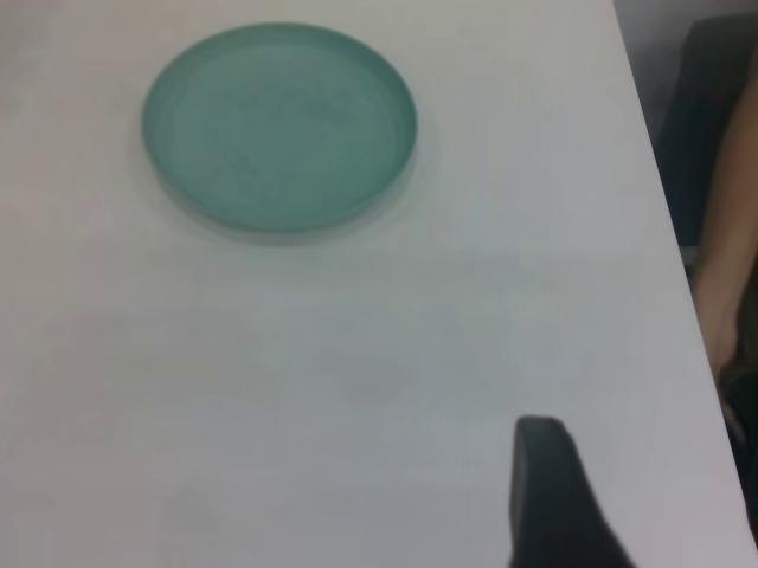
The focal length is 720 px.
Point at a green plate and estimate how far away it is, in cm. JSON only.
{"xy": [280, 124], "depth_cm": 56.7}
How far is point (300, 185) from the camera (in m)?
0.537
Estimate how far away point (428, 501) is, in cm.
42.5
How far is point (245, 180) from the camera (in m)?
0.535
